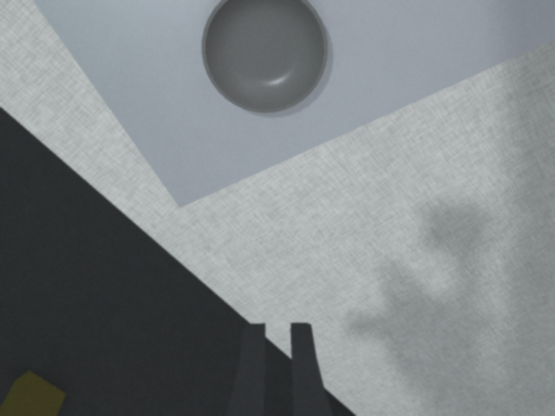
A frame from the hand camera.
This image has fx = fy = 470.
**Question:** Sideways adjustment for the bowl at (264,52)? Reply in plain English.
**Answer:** For the bowl: 0.008 meters left.

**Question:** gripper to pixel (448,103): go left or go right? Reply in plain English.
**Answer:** For pixel (448,103), it's right.

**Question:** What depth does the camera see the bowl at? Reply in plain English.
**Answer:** Somewhere near 0.397 meters.

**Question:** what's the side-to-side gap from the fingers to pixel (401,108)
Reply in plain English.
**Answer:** It comes to 0.115 meters right.

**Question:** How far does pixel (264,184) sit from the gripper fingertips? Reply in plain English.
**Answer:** It's 0.341 meters.

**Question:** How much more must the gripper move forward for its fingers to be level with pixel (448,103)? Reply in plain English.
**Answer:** Roughly 0.315 meters ahead of the tips.

